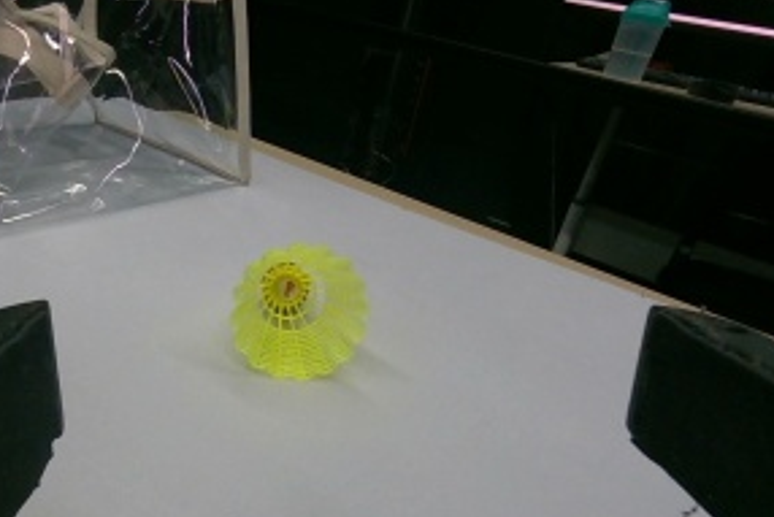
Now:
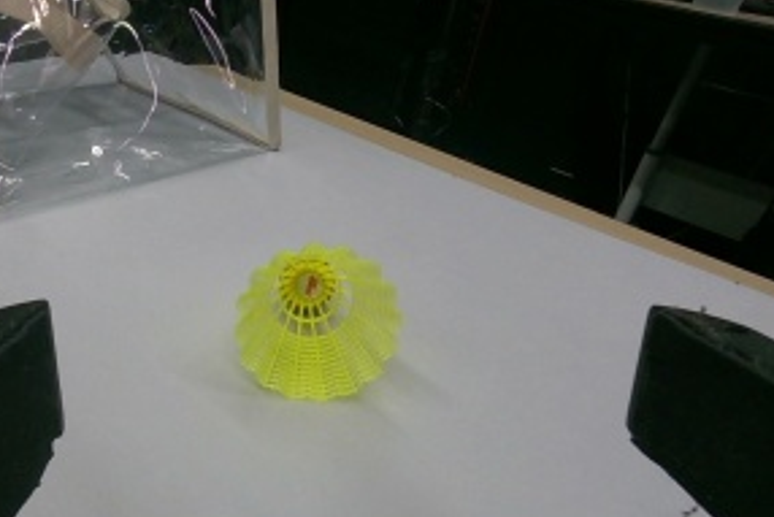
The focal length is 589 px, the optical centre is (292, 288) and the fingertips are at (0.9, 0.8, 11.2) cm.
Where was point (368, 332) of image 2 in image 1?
[341, 322]
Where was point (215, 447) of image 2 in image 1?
[215, 414]
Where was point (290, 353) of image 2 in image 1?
[274, 342]
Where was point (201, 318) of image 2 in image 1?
[193, 315]
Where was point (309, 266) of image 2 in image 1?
[288, 272]
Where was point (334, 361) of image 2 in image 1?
[311, 349]
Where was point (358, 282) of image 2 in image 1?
[331, 281]
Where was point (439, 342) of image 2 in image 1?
[401, 337]
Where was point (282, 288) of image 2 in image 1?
[265, 289]
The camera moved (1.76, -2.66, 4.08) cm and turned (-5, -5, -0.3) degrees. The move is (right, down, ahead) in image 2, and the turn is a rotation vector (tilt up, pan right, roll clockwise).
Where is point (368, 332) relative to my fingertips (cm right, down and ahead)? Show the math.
Same point in image 1: (341, 322)
Lens distortion: small
Corrected for the turn = (341, 322) rotated by (5, 5, 0.3) degrees = (393, 271)
Disparity in y = 271 - 332 = -61 px
Pixels from centre = 271 - 288 = -17 px
Depth = (focal length * move down - pixels from centre * move ahead) / disparity = (589 * (-2.66) - (-17) * 4.08) / (-61) = (-1566.74 - (-69.36)) / (-61) = -1497.38 / (-61) = 24.5 cm
Right of the camera = (x - centre x) * depth / focal length = (368 - 292) * 24.5 / 589 = 3.2 cm
Down from the camera = (y - centre y) * depth / focal length = (332 - 288) * 24.5 / 589 = 1.8 cm
From the fingertips = (right, down, depth) - fingertips = (3.2, 1.8, 24.5) - (0.9, 0.8, 11.2) = (2.3, 1.0, 13.3) cm
If I closed now, would that point be between the fingertips? no
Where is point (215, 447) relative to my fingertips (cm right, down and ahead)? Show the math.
Same point in image 1: (215, 414)
Lens distortion: small
Corrected for the turn = (215, 414) rotated by (5, 5, 0.3) degrees = (267, 360)
Disparity in y = 360 - 447 = -87 px
Pixels from centre = 360 - 288 = 72 px
Depth = (focal length * move down - pixels from centre * move ahead) / disparity = (589 * (-2.66) - 72 * 4.08) / (-87) = (-1566.74 - 293.76) / (-87) = -1860.5 / (-87) = 21.4 cm
Right of the camera = (x - centre x) * depth / focal length = (215 - 292) * 21.4 / 589 = -2.8 cm
Down from the camera = (y - centre y) * depth / focal length = (447 - 288) * 21.4 / 589 = 5.8 cm
From the fingertips = (right, down, depth) - fingertips = (-2.8, 5.8, 21.4) - (0.9, 0.8, 11.2) = (-3.7, 5.0, 10.2) cm
If I closed now, would that point be between the fingertips? no
